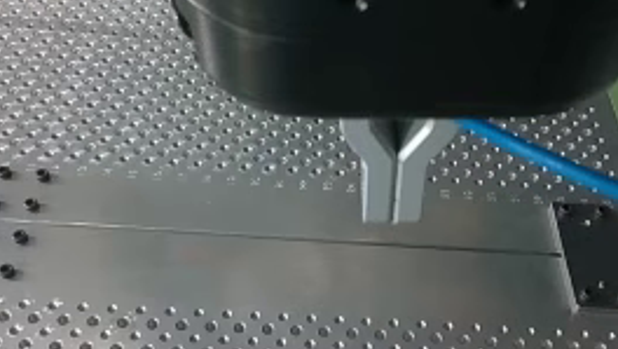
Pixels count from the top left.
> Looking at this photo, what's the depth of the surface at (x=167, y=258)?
roughly 53.7 centimetres
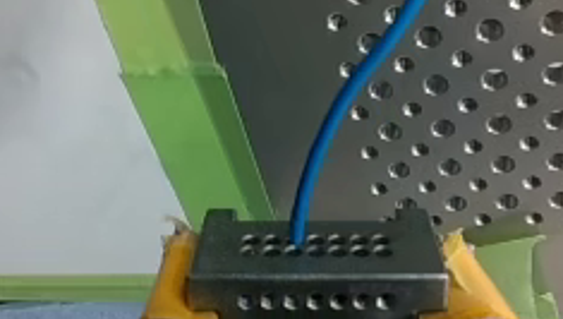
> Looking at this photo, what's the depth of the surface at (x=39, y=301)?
roughly 42.7 centimetres
